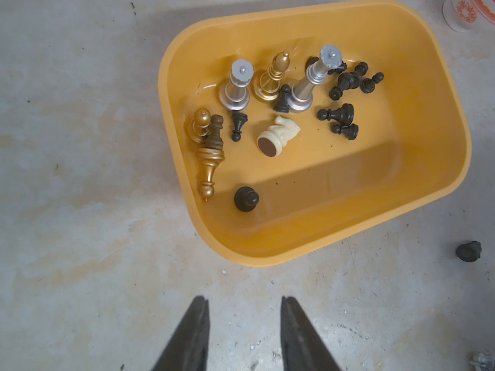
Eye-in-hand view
The yellow box measures 16.4 cm across.
Looking through the camera, the yellow box is about 18.5 cm away.
The camera depth at the cream knight is 21.6 cm.
